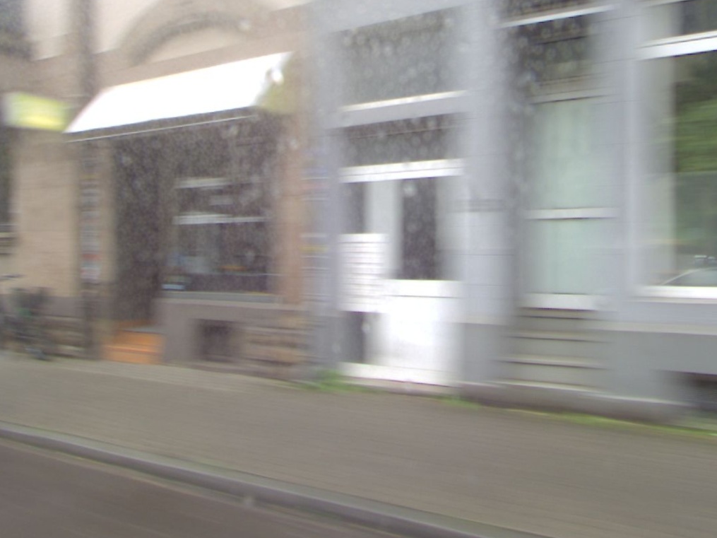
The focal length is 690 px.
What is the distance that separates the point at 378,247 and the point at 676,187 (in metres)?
2.91

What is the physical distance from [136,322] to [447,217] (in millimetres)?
4963

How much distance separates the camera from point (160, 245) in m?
9.97

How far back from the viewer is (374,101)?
301 inches

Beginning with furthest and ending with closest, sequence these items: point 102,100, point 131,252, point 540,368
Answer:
point 131,252 > point 102,100 > point 540,368

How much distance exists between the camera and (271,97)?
744cm

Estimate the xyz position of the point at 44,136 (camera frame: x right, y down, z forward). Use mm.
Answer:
(-4381, -1775, 9597)

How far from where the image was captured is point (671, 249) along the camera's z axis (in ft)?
19.5

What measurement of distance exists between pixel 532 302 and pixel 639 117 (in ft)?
7.06

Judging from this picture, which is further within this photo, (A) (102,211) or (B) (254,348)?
(A) (102,211)

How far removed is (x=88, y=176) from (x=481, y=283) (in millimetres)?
5729

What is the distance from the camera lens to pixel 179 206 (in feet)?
36.0

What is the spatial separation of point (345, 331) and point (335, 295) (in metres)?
0.39

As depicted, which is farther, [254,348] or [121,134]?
[121,134]

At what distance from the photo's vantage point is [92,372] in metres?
8.33

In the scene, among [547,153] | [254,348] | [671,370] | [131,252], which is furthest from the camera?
[131,252]

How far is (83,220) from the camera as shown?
934 cm

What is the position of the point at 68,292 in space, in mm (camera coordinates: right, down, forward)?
(-3911, 304, 9335)

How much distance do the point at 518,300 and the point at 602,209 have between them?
119cm

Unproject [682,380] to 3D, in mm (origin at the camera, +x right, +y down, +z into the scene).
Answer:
(2608, 863, 5641)

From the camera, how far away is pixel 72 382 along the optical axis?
7.88m

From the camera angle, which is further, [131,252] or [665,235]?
[131,252]

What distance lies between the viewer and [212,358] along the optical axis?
848 cm
